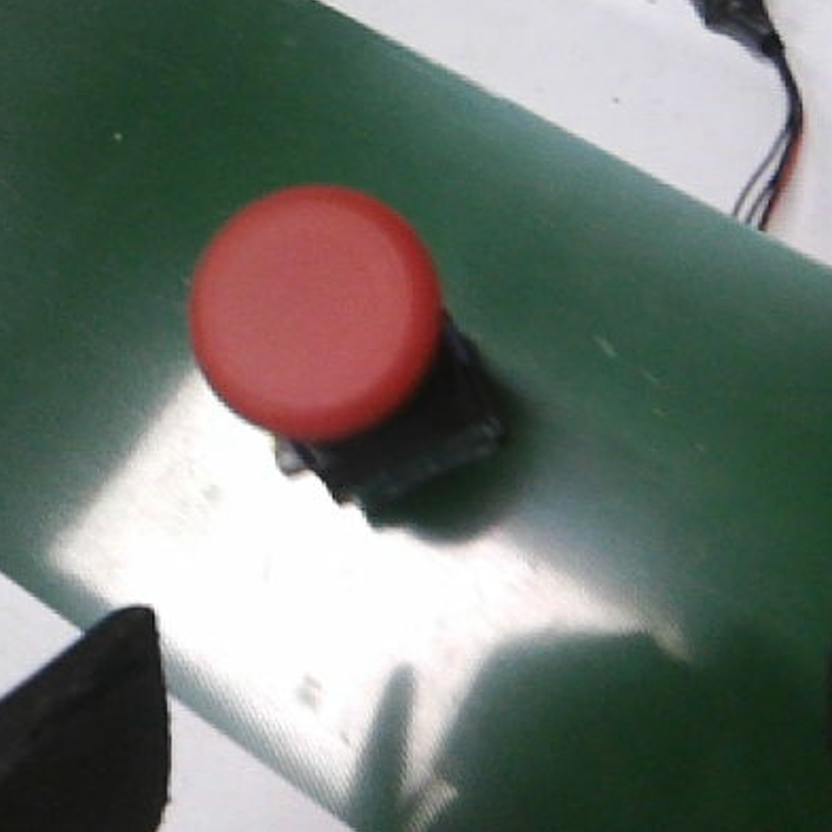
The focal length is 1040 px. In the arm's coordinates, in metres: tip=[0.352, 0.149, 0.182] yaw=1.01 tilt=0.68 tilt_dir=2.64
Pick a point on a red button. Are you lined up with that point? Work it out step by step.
Red button: at (314, 301)
Going straight down, the gripper lands at: (542, 704)
Offset right in the picture ~ -0.027 m
Offset up in the picture ~ 0.050 m
Picture right, in the arm's axes = (cos(yaw), sin(yaw)) = (cos(1.01), sin(1.01)) = (0.532, 0.847)
Picture up, in the arm's axes = (-sin(yaw), cos(yaw)) = (-0.847, 0.532)
Move = offset right * picture right + offset up * picture up = -0.027 * (0.532, 0.847) + 0.050 * (-0.847, 0.532) = (-0.057, 0.004) m
New position = tip + move = (0.352, 0.149) + (-0.057, 0.004) = (0.295, 0.153) m
Distance to move = sqrt((-0.057)**2 + 0.004**2) = 0.057 m
Lined up (within 0.02 m)? 0.057 >= 0.02, so no
